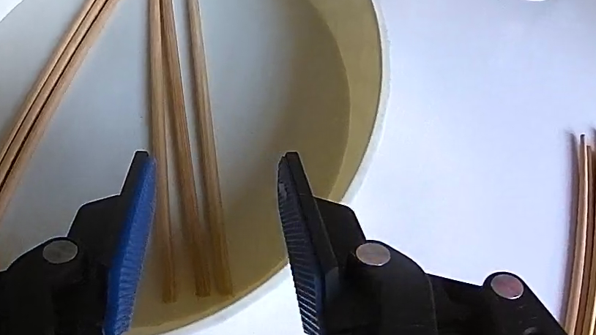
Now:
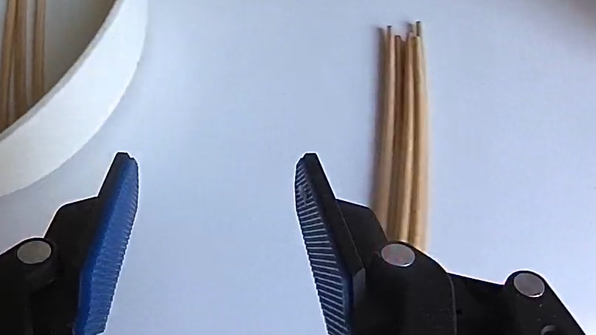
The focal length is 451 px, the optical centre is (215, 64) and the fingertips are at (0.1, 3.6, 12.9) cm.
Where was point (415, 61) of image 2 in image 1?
out of view
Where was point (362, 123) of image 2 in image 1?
[556, 233]
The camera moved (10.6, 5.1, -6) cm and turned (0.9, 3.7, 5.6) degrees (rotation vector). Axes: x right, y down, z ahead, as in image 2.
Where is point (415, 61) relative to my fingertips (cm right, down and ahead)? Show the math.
Match in image 1: out of view, so can't triangulate
Depth by eye ≈ 27.0 cm
Right of the camera ≈ 12.8 cm
Down from the camera ≈ -0.2 cm
Offset = (right, down, depth) − fingertips = (12.8, -0.2, 27.0) − (0.1, 3.6, 12.9) = (12.7, -3.8, 14.1) cm
Between the fingers? no
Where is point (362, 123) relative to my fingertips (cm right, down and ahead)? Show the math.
Match in image 1: (556, 233)
Lens distortion: too large to triangulate
Depth by eye ≈ 26.1 cm
Right of the camera ≈ 8.8 cm
Down from the camera ≈ 3.5 cm
Offset = (right, down, depth) − fingertips = (8.8, 3.5, 26.1) − (0.1, 3.6, 12.9) = (8.7, -0.1, 13.2) cm
Between the fingers? no
